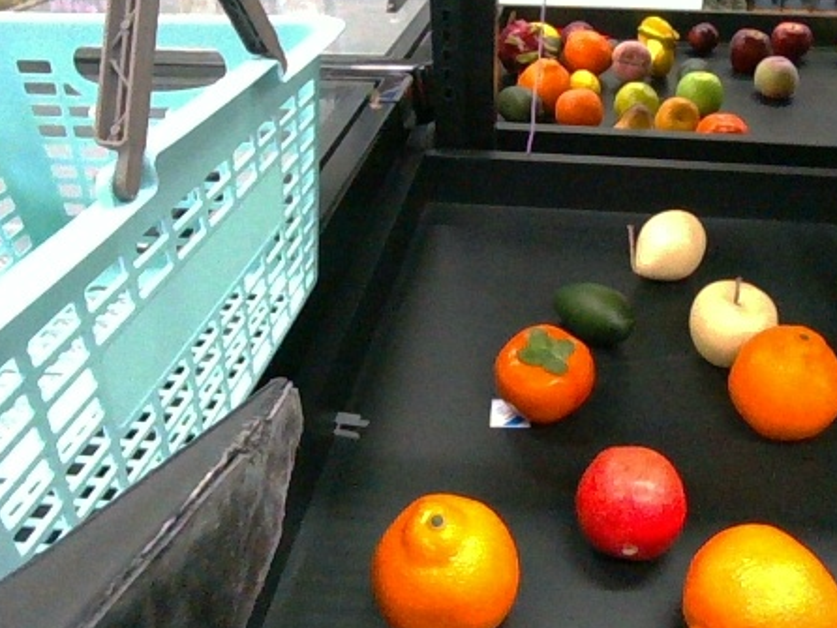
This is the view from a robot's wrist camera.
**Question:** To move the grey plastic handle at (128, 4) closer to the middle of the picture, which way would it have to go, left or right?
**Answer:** right

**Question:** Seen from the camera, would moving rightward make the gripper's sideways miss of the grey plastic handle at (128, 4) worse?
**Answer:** yes

